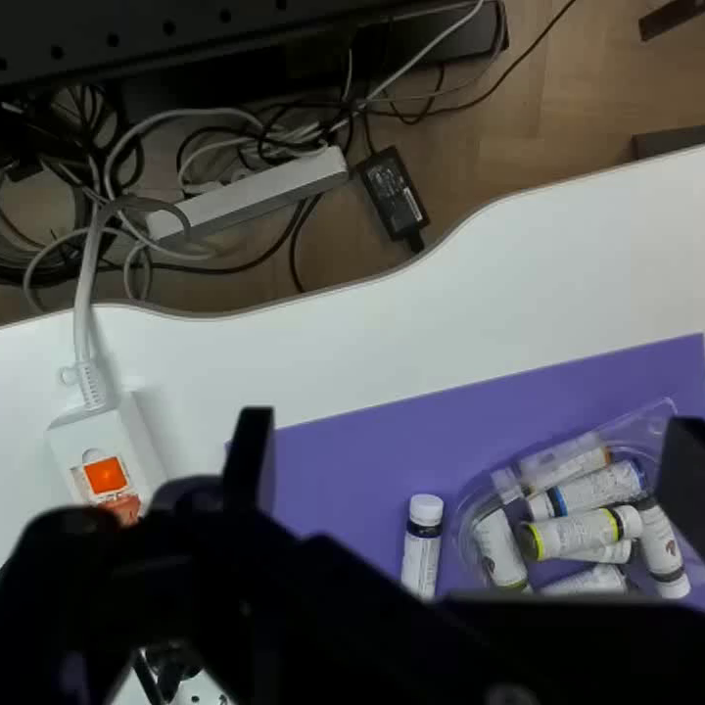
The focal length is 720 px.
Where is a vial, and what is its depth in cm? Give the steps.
Location: (591, 530)
Endpoints: (518, 544), (641, 522)
Size in the image = √((641 − 518)² + (544 − 522)²) = 125 px
Physical size ≈ 8.3 cm
Depth = focal length × physical size ÷ size in the image = 720 × 8.3 ÷ 125 = 47.8 cm
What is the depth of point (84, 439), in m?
0.433
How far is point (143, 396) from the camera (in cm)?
46.5
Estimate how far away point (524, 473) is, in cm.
47.0
